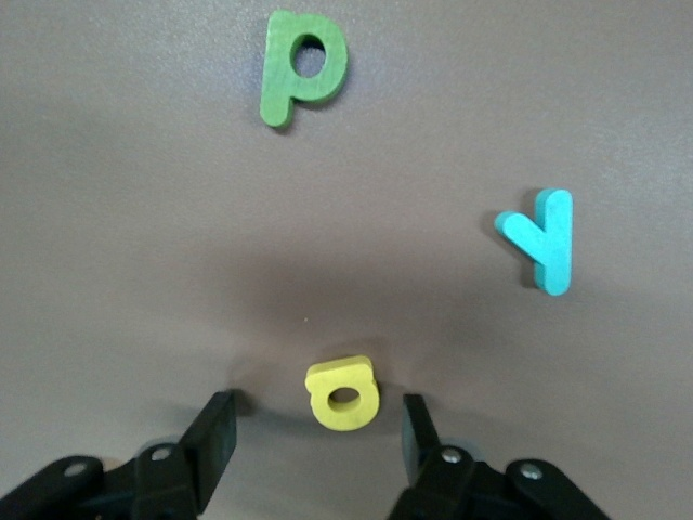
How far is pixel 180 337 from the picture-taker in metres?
0.150

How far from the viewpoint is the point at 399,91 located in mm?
133

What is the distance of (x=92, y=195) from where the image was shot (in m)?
0.139

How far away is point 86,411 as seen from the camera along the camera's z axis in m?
0.156

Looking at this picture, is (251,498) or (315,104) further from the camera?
(251,498)

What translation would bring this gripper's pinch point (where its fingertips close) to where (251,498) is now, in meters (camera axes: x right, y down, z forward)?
(-0.028, 0.035, 0.002)

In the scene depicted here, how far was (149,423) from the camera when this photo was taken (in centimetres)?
15.8

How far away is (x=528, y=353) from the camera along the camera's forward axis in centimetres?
15.3

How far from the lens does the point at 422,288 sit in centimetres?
14.7

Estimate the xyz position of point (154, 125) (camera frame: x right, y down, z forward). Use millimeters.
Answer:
(-63, -44, 134)

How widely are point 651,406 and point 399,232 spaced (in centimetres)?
11.9

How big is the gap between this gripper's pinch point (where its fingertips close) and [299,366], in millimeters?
25

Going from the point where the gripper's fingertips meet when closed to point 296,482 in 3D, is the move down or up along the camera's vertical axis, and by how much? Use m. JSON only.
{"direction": "down", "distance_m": 0.027}

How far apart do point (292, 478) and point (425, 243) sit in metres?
0.105

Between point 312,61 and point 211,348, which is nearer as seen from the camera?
point 312,61

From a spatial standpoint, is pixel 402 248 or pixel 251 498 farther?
pixel 251 498

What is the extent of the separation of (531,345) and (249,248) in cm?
10.6

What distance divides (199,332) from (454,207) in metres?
0.099

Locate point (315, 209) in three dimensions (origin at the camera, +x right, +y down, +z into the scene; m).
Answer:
(-0.011, -0.017, 0.141)

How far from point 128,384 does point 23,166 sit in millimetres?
83

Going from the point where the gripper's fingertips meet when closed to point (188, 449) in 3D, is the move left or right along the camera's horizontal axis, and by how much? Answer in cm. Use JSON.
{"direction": "left", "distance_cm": 3.5}

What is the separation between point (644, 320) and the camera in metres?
0.150

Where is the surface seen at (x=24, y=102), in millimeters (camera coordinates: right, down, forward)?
(-104, -51, 132)

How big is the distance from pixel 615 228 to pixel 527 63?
6.3 cm

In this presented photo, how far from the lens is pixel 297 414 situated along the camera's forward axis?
157 millimetres
